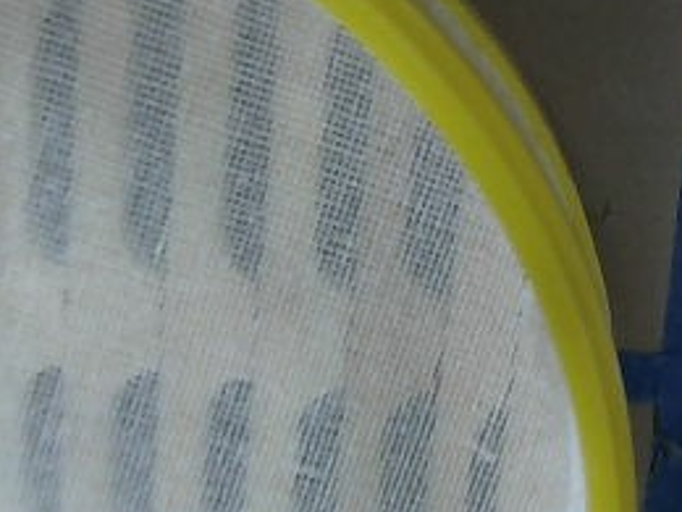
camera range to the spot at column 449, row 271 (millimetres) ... 199
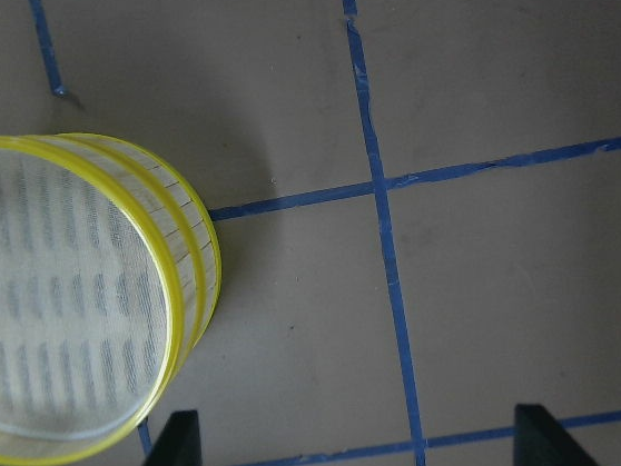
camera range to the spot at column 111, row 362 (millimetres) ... 365
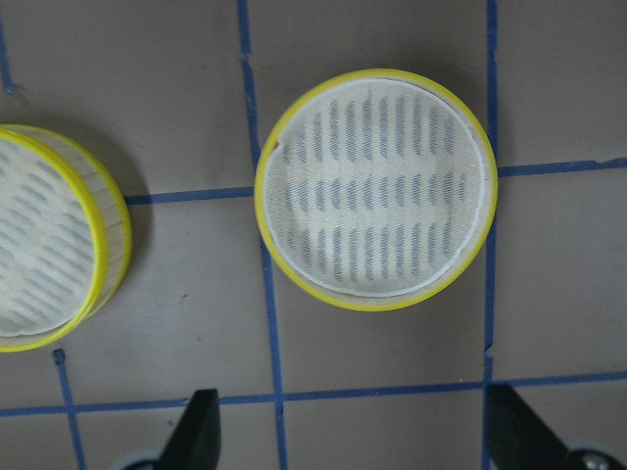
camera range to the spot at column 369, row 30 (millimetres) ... 435
